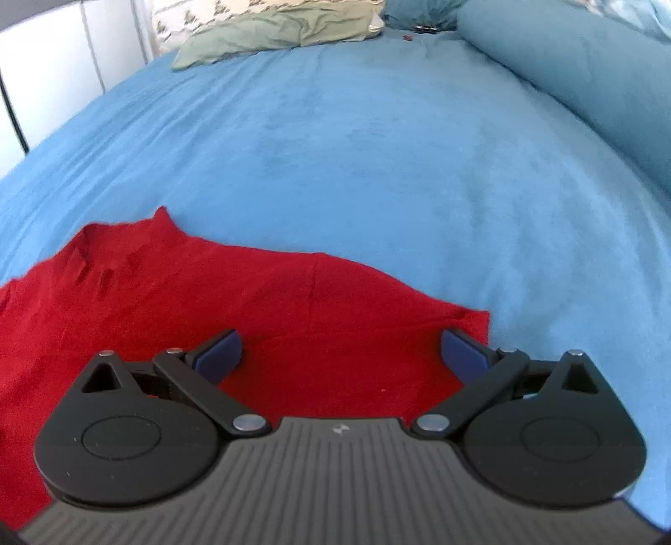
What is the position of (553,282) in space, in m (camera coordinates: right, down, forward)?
(0.132, 0.008, 0.160)

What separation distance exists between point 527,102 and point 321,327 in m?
0.456

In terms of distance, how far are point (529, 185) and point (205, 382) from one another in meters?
0.269

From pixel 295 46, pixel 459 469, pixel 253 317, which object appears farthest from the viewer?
pixel 295 46

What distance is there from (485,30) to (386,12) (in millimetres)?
491

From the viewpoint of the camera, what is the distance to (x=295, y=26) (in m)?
0.643

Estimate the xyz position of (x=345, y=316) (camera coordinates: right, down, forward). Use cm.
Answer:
(0.3, 2.1, 13.8)

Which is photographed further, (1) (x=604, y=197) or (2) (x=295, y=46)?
(2) (x=295, y=46)

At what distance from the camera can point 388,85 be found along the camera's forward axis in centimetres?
41.8

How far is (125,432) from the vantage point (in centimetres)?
4.7

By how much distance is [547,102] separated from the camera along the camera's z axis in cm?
34.6

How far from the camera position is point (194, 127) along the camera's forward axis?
37.4cm

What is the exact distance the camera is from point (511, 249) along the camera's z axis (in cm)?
18.1

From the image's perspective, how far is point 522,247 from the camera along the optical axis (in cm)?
18.1

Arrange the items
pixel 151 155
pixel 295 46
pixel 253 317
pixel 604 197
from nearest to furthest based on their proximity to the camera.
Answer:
pixel 253 317
pixel 604 197
pixel 151 155
pixel 295 46

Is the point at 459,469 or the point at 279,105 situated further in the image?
the point at 279,105

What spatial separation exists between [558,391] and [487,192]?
7.73 inches

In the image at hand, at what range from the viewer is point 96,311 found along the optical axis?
16.0 cm

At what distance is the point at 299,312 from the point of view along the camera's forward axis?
0.141 m

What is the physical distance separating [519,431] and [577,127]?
43.1 cm

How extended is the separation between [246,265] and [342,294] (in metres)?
0.054

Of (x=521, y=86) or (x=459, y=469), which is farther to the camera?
(x=521, y=86)

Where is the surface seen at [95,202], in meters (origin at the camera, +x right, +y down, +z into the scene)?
(-0.283, -0.077, 0.273)
